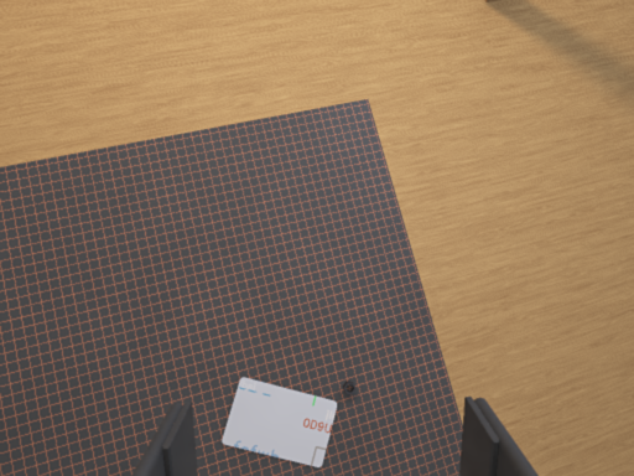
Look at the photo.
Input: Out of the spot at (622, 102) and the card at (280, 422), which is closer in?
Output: The card at (280, 422)
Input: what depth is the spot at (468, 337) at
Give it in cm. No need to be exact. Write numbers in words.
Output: One hundred twenty-five centimetres
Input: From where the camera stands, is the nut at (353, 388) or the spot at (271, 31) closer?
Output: The nut at (353, 388)
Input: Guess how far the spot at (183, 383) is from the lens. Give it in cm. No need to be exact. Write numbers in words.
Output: Thirty-three centimetres
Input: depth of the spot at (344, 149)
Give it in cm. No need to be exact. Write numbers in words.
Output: Thirty-nine centimetres
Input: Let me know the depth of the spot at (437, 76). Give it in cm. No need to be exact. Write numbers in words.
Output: One hundred thirty-seven centimetres
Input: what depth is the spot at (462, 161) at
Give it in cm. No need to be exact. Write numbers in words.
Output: One hundred thirty-four centimetres
